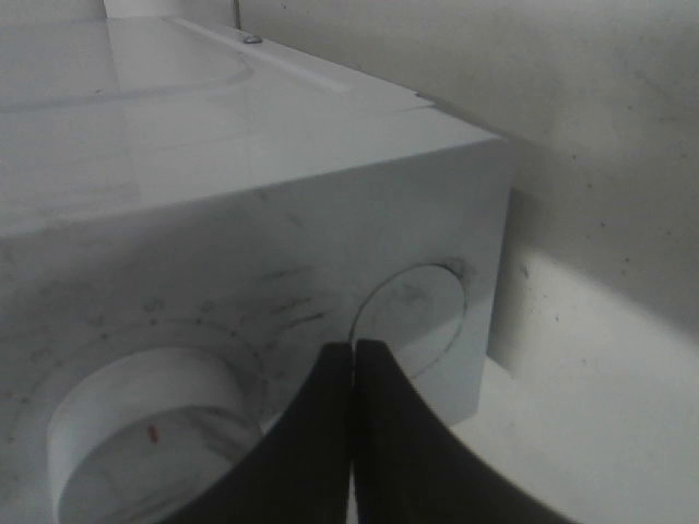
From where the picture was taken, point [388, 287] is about 12.8 cm away.
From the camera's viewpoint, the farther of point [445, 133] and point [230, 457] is point [445, 133].
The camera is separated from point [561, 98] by 13.4 cm.
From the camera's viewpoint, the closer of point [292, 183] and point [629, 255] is point [292, 183].
